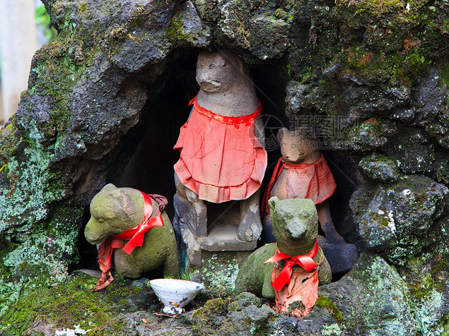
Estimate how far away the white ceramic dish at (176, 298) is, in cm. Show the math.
Endpoints: (150, 285), (203, 285)
Actual size ≈ 29.8 cm
Size in the image = 203 - 150 = 53 px
Focal length ≈ 530 px
Depth = focal length · actual size / size in the image = 530 · 29.8 / 53 = 298.0 cm
